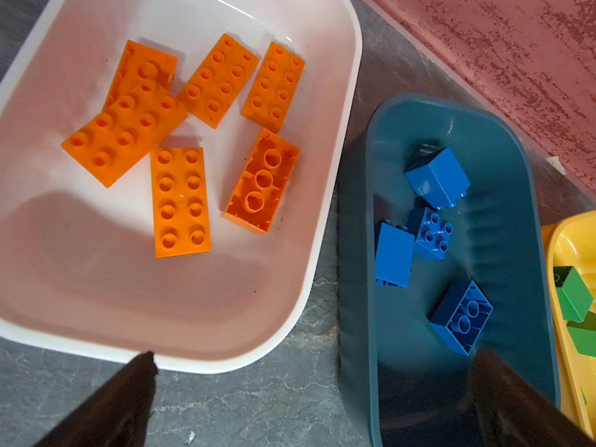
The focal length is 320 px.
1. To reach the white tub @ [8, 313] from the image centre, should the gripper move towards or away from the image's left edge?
towards
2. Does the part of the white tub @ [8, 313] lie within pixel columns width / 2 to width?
no
